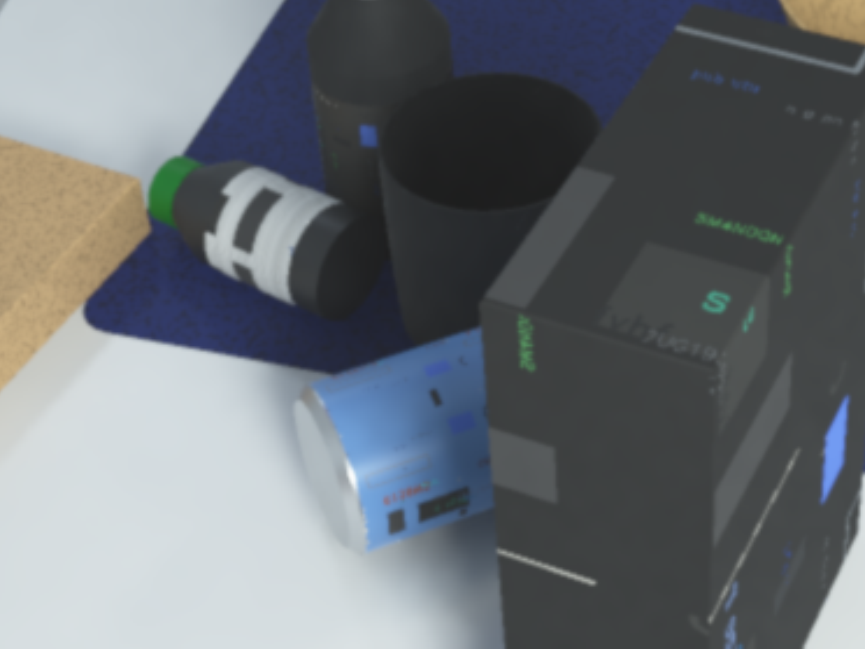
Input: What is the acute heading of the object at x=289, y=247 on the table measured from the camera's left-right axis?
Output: 36°
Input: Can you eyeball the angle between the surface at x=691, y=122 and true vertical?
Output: 90°
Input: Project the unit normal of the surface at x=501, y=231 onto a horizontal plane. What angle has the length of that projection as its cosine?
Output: 0°
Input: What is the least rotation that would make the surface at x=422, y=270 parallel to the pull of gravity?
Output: 2°
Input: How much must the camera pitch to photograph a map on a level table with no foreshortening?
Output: 47°
